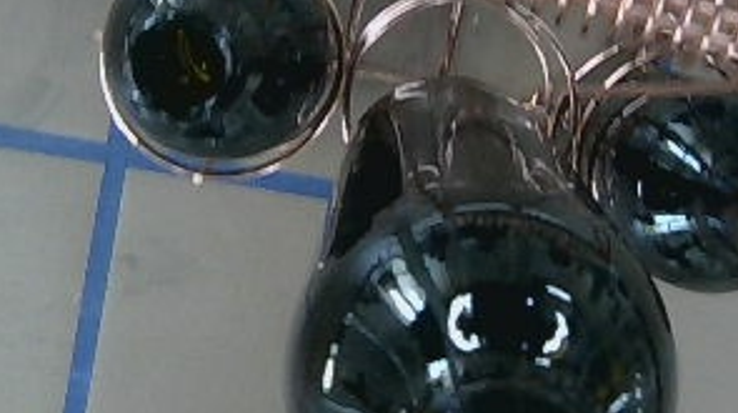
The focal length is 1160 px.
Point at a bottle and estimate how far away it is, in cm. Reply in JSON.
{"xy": [706, 181], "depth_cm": 37.6}
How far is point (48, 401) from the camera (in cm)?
52.8
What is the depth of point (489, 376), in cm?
18.2
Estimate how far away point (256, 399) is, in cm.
53.5
